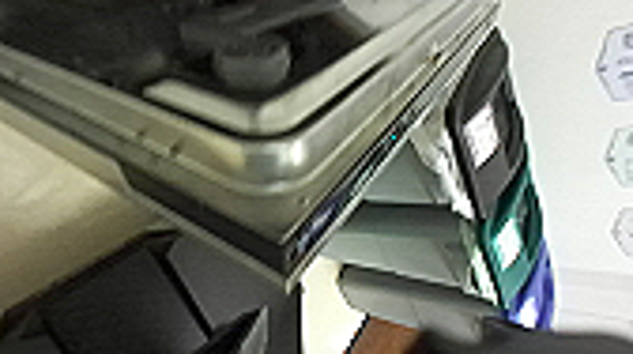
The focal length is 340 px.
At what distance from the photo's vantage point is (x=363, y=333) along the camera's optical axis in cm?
151.2

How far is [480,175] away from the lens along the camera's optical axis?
738 mm

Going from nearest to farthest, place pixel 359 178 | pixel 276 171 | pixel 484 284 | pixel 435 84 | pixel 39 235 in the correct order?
pixel 276 171 → pixel 359 178 → pixel 435 84 → pixel 39 235 → pixel 484 284

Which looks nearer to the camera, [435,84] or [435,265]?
[435,84]

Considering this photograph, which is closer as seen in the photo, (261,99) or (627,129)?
(261,99)

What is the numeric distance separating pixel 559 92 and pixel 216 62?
1.108m

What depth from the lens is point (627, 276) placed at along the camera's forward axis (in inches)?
46.58

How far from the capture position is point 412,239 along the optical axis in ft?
3.083

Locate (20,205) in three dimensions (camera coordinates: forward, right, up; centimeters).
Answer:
(68.6, -59.4, -5.7)

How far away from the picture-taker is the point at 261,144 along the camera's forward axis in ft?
0.611

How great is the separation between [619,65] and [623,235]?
1.883 feet

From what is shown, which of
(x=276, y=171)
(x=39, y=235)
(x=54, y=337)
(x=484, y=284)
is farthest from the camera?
(x=484, y=284)

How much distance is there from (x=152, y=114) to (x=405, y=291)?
1125mm

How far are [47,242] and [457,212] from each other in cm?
91.5

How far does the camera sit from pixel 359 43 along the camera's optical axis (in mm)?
264

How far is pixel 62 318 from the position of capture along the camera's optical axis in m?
0.537

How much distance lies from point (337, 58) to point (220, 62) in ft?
0.265

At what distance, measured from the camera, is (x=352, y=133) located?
0.770ft

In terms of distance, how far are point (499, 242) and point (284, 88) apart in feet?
2.566

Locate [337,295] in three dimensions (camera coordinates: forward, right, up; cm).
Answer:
(139.2, 8.5, -48.4)

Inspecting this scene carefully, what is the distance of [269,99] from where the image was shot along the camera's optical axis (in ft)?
0.670

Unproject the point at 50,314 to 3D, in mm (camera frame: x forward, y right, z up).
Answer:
(530, -412, -214)
